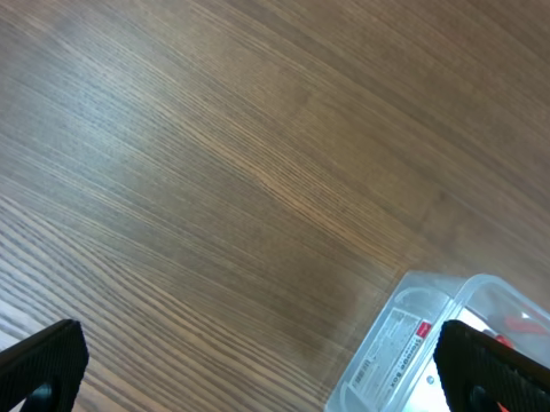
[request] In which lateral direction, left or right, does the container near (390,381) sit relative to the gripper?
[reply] Right, judging by the image.
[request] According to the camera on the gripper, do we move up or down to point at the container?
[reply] Down in the wrist-cam view.
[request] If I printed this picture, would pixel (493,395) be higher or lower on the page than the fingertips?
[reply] Pixel (493,395) is lower in the picture.
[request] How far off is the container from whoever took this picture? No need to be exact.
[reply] It's roughly 27 centimeters from the lens.
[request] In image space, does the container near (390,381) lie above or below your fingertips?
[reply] The container near (390,381) appears below the fingertips in the photo.
